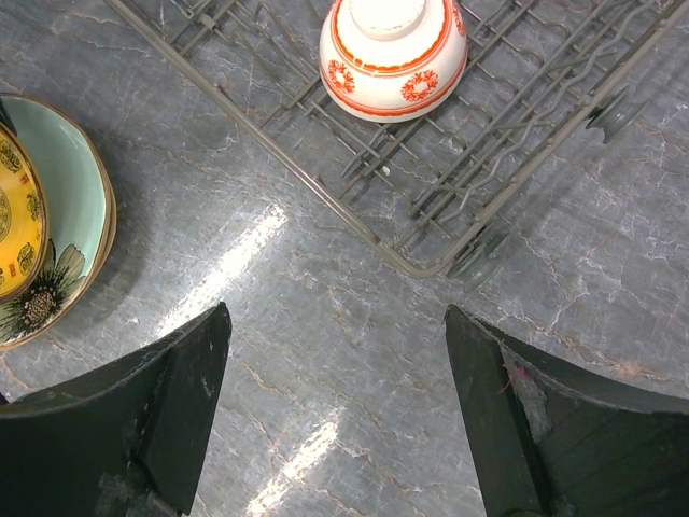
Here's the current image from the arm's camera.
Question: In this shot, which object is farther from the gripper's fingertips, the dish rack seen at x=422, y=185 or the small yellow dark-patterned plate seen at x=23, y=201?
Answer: the small yellow dark-patterned plate

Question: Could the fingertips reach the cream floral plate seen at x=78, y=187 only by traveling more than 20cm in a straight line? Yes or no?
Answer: yes

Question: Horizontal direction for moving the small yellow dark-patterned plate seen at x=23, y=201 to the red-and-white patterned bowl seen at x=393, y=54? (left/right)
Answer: right

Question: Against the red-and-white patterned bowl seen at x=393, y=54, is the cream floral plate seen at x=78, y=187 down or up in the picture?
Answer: down

